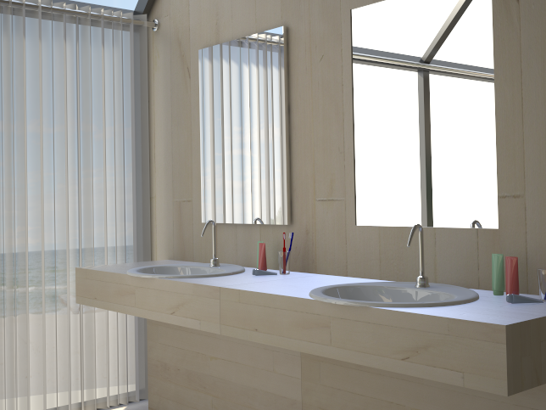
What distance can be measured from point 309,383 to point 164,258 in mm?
1364

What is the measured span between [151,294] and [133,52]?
57.5 inches

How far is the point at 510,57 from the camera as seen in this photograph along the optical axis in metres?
2.43

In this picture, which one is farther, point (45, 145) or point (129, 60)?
point (129, 60)

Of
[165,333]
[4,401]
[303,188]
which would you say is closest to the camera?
[303,188]

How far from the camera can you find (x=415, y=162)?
276cm

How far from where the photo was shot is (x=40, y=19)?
3.65 meters

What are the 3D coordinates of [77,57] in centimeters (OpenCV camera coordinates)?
(-100, -75, 381)

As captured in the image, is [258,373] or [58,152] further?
[58,152]

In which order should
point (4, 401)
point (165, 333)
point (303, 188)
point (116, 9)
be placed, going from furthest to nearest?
point (116, 9) > point (165, 333) > point (4, 401) > point (303, 188)

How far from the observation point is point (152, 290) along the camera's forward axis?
3.17 metres

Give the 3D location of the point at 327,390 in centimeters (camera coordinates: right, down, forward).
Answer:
(21, 72, 294)

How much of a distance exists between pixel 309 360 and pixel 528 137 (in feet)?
4.08

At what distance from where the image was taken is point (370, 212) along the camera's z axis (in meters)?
2.93

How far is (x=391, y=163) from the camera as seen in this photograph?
284cm

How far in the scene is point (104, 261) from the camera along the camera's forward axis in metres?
3.89

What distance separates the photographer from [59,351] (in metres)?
3.79

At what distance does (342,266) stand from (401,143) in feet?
1.89

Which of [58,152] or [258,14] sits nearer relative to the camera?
[258,14]

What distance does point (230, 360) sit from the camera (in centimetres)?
342

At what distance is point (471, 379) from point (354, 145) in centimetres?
125

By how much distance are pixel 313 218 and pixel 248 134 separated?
1.82 ft

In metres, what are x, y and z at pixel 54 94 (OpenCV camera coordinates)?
(-1.10, -0.56, 3.77)
